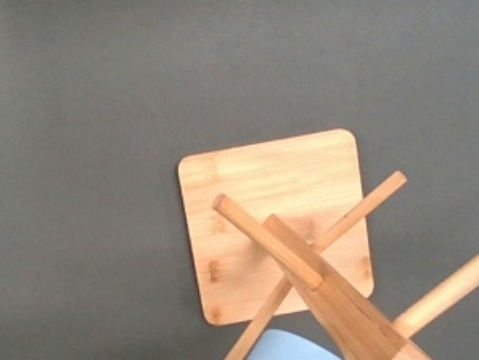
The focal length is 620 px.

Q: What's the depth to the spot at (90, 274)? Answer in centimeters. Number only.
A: 56.9
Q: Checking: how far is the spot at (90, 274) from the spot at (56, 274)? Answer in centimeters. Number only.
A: 3.2
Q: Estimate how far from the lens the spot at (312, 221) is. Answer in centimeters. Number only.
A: 57.9
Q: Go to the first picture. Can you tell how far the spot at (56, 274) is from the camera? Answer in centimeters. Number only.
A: 56.5
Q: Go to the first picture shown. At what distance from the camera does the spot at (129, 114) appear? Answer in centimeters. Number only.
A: 56.0
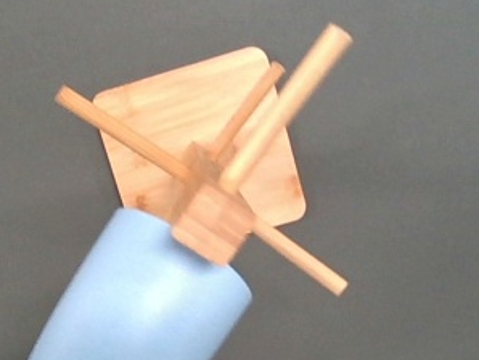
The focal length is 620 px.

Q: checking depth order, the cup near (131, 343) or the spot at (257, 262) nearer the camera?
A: cup near (131, 343)
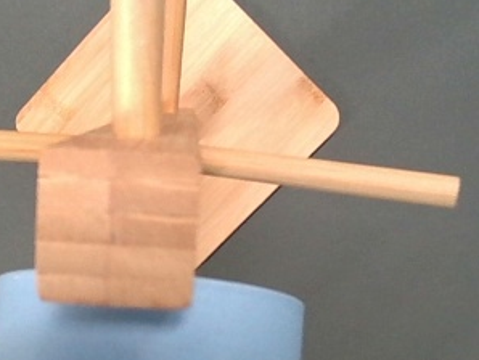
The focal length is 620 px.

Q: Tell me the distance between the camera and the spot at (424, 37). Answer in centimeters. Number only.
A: 44.0
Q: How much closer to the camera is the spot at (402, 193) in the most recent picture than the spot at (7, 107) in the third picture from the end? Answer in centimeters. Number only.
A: 35.2
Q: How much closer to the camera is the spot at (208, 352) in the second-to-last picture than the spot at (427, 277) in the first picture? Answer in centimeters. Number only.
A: 33.7
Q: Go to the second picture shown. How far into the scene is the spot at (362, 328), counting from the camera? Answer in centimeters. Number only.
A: 61.0
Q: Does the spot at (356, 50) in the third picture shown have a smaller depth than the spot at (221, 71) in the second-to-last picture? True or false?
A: True
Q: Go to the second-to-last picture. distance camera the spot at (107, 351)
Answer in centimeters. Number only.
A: 24.8
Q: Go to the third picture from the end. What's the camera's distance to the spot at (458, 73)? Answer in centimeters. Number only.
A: 59.4
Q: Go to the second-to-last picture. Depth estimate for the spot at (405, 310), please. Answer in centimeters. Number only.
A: 61.2
